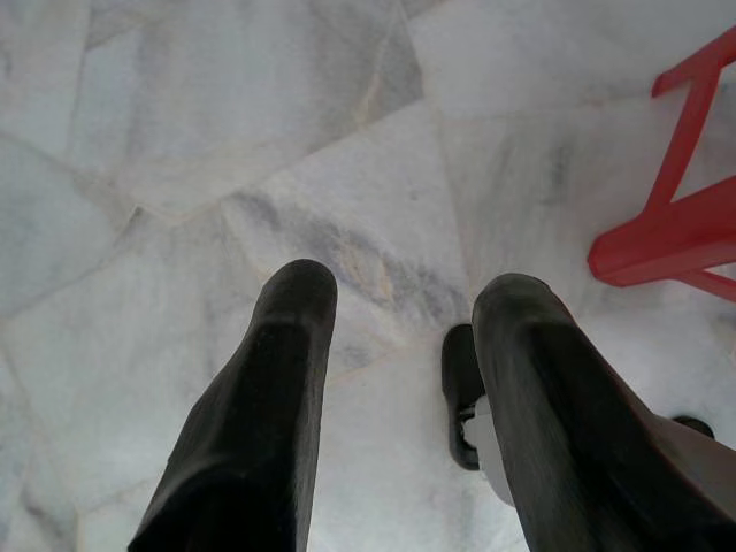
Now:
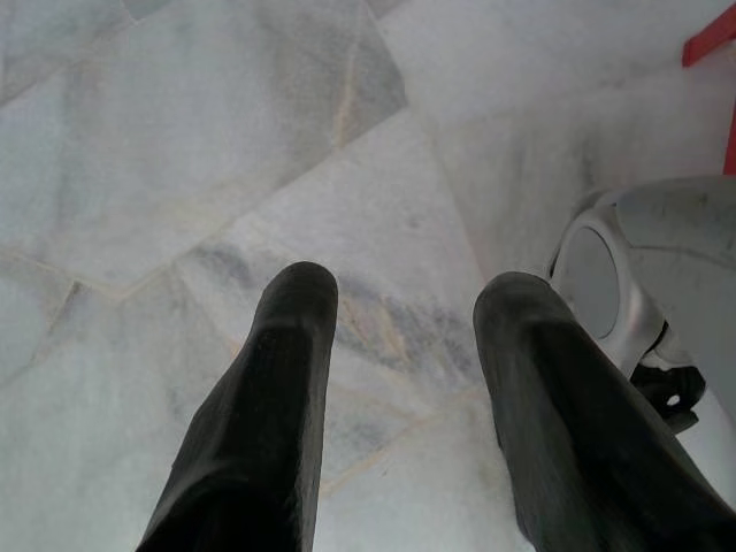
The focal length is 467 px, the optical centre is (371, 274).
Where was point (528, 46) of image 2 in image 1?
[529, 61]
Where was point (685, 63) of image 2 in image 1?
[653, 94]
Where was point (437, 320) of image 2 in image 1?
[420, 275]
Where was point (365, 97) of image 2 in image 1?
[389, 86]
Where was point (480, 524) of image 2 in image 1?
[430, 430]
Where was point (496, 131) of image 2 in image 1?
[491, 130]
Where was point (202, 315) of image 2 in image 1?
[237, 247]
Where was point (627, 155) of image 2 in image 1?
[592, 164]
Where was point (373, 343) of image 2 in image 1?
[368, 286]
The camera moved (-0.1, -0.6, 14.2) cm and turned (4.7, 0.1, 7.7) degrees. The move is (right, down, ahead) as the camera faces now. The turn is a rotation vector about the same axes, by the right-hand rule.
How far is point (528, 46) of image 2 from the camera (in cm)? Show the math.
Match in image 1: (529, 61)
Lens distortion: small
With the camera's turn undone = (529, 61) rotated by (-4.7, -0.1, -7.7) degrees = (496, 87)
Disparity in y = 87 - 46 = 41 px
Pixels from centre = 87 - 274 = -187 px
Depth = (focal length · move down - pixels from centre · move ahead) / disparity = (467 · (-0.6) - (-187) · 14.2) / 41 = (-280.2 - (-2655.4)) / 41 = 2375.2 / 41 = 57.9 cm
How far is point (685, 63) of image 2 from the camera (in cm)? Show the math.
Match in image 1: (653, 94)
Lens distortion: small
With the camera's turn undone = (653, 94) rotated by (-4.7, -0.1, -7.7) degrees = (620, 102)
Disparity in x = 620 - 685 = -65 px
Pixels from centre = 620 - 371 = 249 px
Depth = (focal length · move right - pixels from centre · move ahead) / disparity = (467 · (-0.1) - 249 · 14.2) / (-65) = (-46.7 - 3535.8) / (-65) = -3582.5 / (-65) = 55.1 cm
